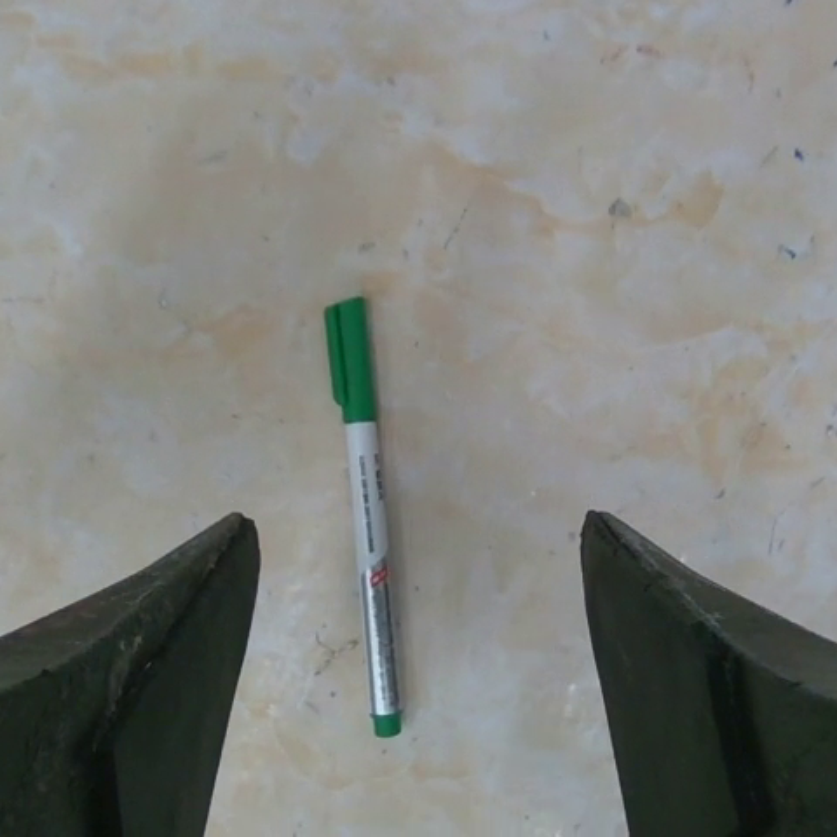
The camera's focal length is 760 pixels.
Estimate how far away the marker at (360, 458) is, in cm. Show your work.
Actual size ~ 14.1 cm
Endpoints: (343, 300), (392, 737)
Size in pixels = sqrt((392 - 343)**2 + (737 - 300)**2) = 440 px
Distance = focal length * actual size / size in pixels = 760 * 14.1 / 440 = 24.4 cm
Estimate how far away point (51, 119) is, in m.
0.26
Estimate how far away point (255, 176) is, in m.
0.26
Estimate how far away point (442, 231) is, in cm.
25.5
